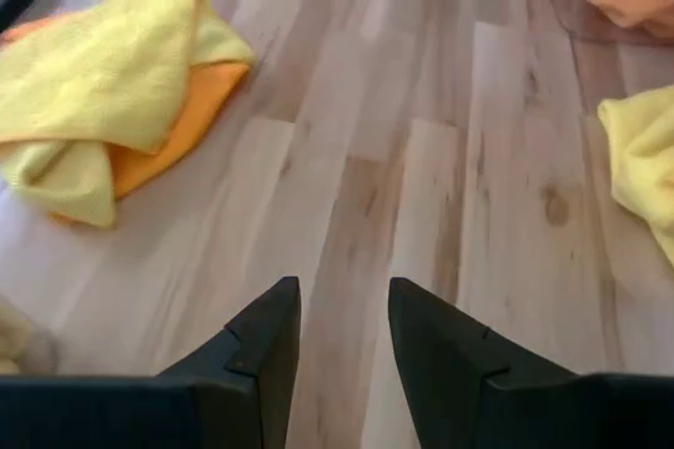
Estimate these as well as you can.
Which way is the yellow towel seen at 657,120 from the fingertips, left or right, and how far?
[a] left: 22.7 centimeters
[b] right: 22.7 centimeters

[b]

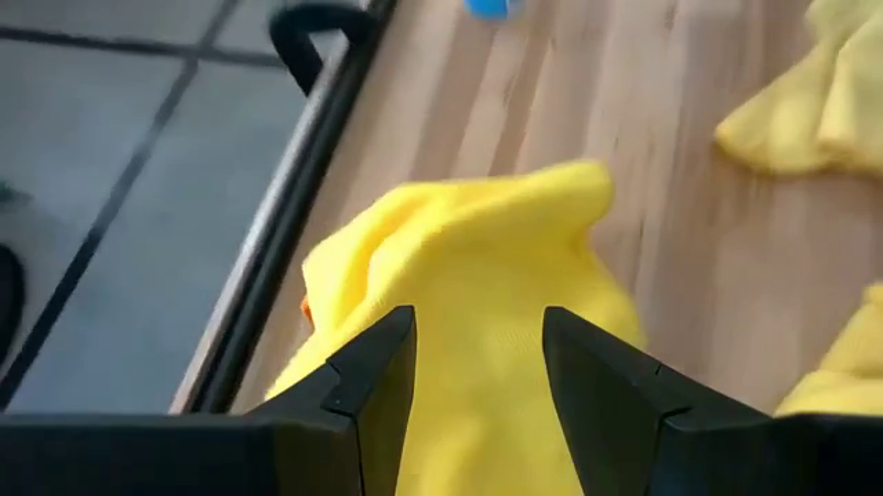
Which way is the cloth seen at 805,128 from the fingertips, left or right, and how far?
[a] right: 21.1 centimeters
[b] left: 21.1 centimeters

[a]

